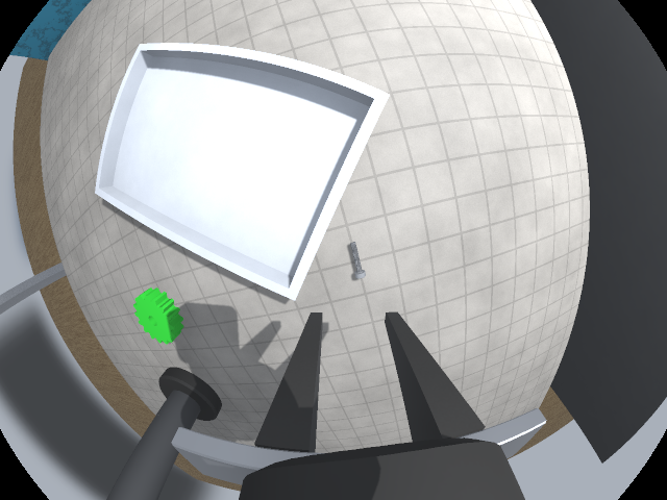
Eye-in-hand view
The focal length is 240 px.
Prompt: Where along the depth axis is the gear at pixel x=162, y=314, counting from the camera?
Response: Around 17 cm.

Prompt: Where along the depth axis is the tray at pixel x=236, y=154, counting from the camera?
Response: Around 15 cm.

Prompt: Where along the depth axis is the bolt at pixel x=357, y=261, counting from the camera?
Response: Around 16 cm.

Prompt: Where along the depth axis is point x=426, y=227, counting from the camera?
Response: Around 16 cm.

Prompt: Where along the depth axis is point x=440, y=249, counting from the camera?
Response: Around 16 cm.

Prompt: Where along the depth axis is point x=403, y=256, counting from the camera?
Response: Around 17 cm.

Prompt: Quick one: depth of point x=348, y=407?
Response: About 22 cm from the camera.

